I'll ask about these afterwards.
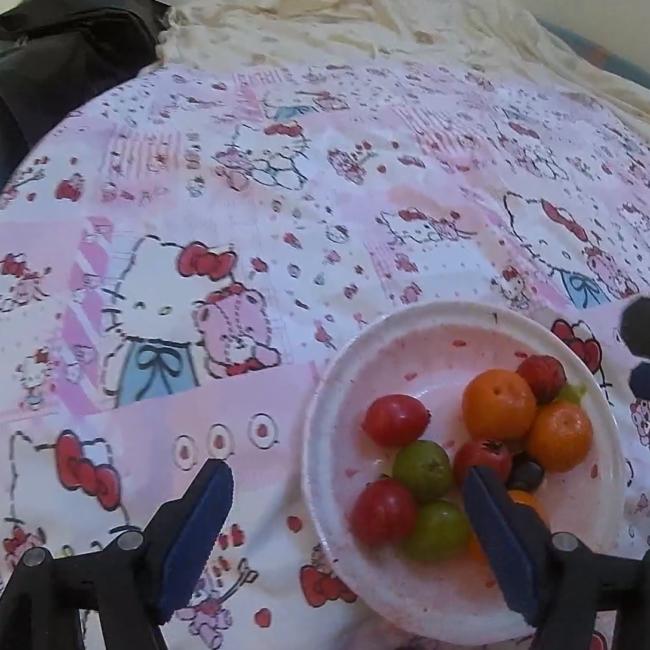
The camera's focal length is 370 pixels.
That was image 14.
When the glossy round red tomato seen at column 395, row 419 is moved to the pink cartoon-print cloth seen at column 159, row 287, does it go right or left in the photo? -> left
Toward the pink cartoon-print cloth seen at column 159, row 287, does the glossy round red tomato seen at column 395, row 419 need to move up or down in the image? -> up
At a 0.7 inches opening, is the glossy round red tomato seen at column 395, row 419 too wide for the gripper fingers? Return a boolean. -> True
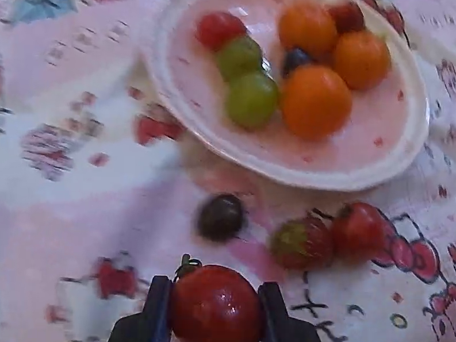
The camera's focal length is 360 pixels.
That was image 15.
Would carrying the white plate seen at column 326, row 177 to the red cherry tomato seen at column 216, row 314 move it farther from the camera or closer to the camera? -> closer
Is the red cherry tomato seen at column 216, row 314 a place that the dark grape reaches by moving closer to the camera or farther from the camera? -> closer
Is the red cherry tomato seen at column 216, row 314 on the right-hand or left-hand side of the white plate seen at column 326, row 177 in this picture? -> left
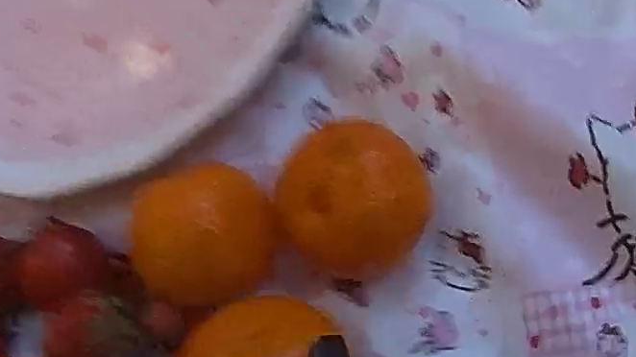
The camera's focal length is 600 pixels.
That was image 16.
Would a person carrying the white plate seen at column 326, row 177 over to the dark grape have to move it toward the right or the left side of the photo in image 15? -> left
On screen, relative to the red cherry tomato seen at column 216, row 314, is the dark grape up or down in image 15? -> up
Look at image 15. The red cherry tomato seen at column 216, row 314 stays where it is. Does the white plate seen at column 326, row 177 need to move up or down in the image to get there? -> down
